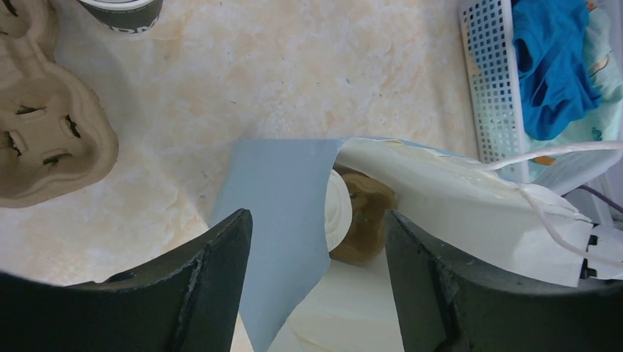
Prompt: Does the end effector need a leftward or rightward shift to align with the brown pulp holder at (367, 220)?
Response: right

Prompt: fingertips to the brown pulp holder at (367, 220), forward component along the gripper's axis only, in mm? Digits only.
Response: 136

